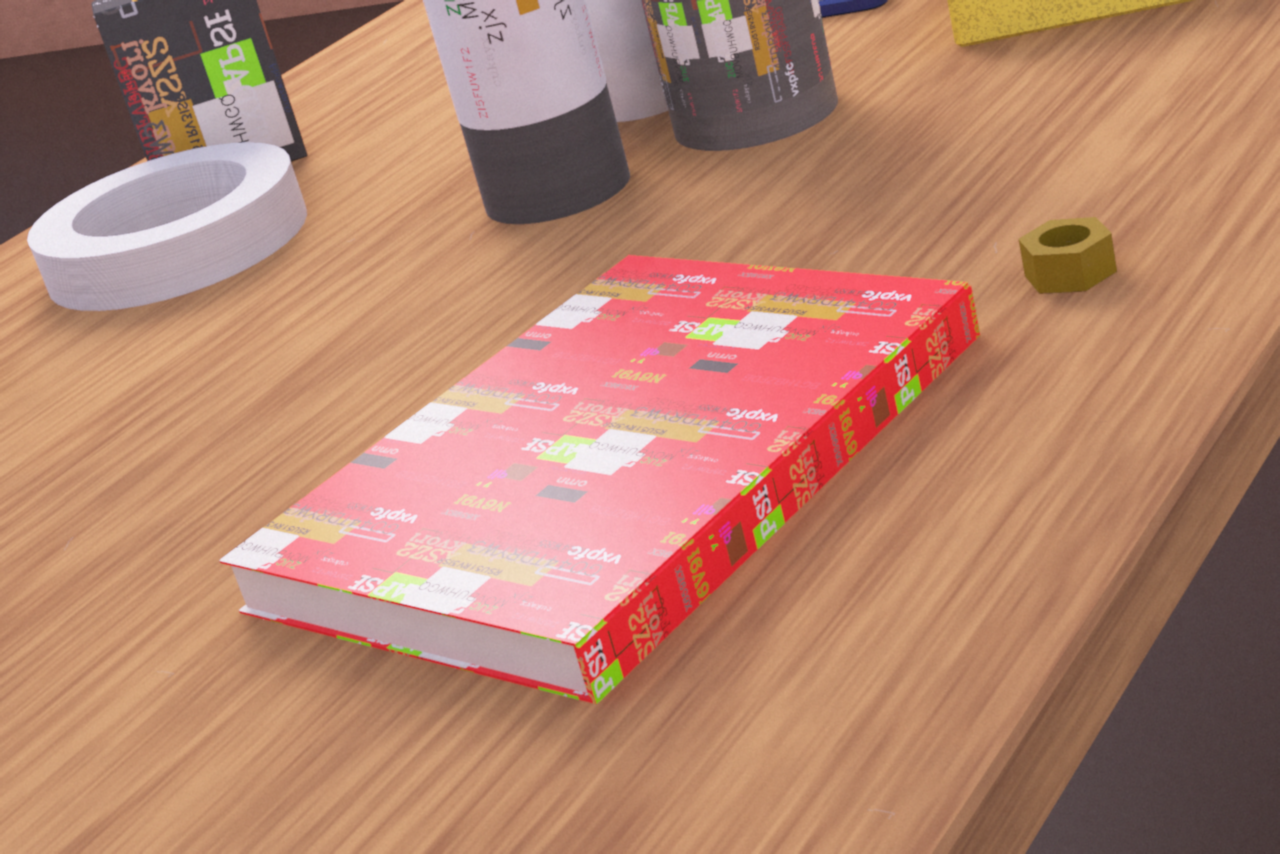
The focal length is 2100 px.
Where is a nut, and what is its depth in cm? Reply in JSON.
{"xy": [1067, 255], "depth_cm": 64.9}
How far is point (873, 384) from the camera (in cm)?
60.0
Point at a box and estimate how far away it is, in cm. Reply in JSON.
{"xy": [197, 74], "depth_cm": 93.4}
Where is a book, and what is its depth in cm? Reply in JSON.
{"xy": [604, 468], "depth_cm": 58.7}
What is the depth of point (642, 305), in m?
0.679
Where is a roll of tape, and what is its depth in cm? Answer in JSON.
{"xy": [175, 245], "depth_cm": 83.4}
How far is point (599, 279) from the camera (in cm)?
70.7
